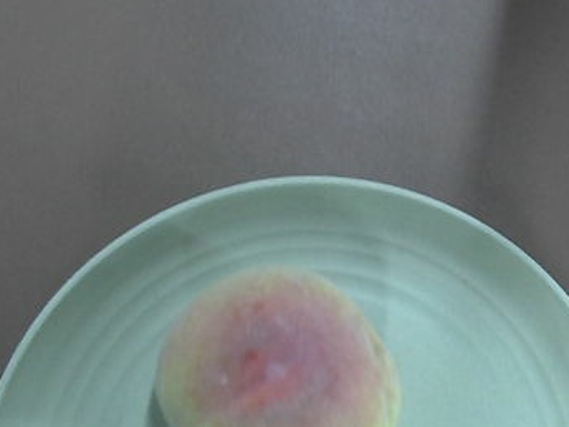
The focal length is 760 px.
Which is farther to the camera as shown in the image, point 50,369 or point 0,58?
point 0,58

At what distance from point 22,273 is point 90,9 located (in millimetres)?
108

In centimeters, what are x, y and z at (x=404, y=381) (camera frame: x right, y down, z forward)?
(4.6, 6.4, 28.8)

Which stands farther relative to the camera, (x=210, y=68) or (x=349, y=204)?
(x=210, y=68)

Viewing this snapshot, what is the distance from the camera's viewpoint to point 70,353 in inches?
10.77

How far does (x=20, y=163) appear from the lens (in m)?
0.30

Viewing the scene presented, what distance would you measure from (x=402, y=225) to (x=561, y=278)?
2.76 inches

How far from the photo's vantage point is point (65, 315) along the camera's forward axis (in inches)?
10.71

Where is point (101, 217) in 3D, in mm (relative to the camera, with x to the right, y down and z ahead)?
(-71, 2, 299)

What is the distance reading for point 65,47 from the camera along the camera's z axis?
12.16 inches

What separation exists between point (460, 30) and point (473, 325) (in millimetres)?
121

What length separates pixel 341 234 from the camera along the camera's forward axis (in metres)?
0.29

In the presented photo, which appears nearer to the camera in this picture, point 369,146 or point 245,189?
point 245,189

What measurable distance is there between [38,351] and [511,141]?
0.653ft

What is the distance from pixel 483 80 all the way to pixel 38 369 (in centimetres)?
20.5

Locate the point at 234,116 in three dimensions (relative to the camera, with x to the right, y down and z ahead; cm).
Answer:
(-2.0, -3.8, 30.7)

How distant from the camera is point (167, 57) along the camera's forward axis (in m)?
0.31

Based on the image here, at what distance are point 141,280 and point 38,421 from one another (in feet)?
0.20

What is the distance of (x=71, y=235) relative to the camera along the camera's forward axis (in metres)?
0.30

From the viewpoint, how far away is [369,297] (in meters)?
0.29

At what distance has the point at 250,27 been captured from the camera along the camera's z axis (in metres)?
0.31
